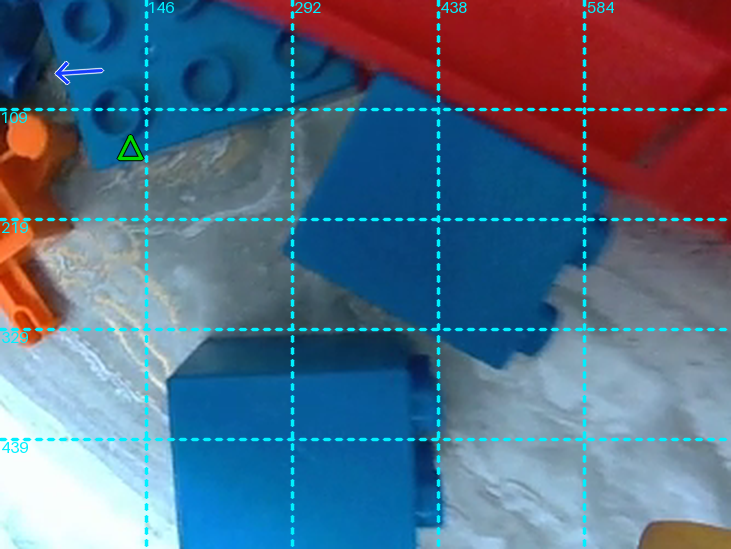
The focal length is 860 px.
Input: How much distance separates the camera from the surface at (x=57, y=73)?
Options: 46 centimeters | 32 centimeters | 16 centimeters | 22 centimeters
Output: 16 centimeters
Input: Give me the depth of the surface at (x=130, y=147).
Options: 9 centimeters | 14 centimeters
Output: 14 centimeters
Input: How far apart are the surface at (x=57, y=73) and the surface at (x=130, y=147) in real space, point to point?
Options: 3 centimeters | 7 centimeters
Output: 3 centimeters
